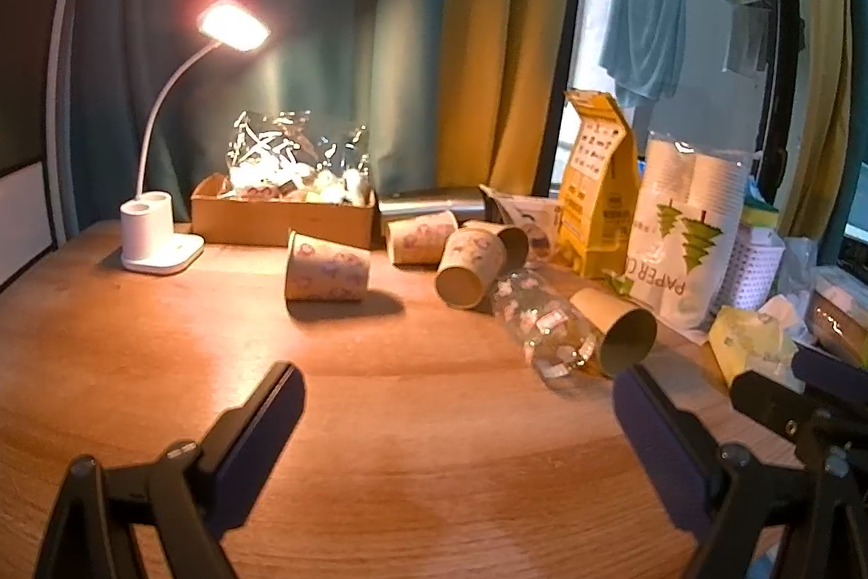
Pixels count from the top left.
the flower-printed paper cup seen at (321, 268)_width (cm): 5.8
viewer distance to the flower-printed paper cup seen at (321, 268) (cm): 37.4
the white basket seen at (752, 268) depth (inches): 16.7
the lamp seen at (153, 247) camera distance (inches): 15.3
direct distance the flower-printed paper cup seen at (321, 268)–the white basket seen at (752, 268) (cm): 51.8
